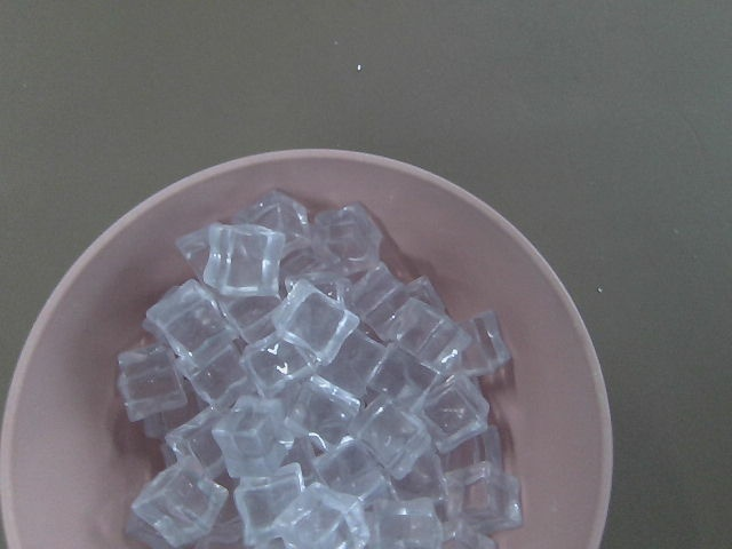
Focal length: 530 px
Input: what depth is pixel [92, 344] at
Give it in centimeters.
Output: 20.0
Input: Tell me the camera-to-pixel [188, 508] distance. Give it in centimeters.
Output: 19.3
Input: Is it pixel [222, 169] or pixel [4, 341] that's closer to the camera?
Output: pixel [222, 169]
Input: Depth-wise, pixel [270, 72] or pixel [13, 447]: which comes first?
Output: pixel [13, 447]
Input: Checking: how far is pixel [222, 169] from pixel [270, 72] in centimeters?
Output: 13.5
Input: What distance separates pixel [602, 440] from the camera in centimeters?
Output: 18.2
